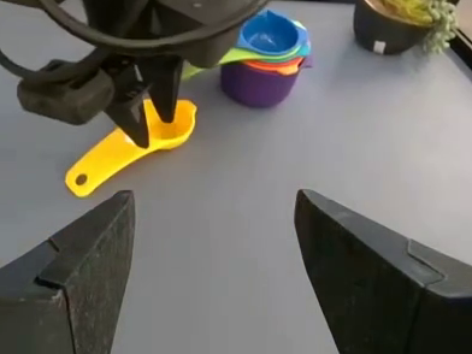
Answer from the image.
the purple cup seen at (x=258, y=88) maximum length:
69 mm
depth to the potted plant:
451 mm
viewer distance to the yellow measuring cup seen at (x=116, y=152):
335 mm
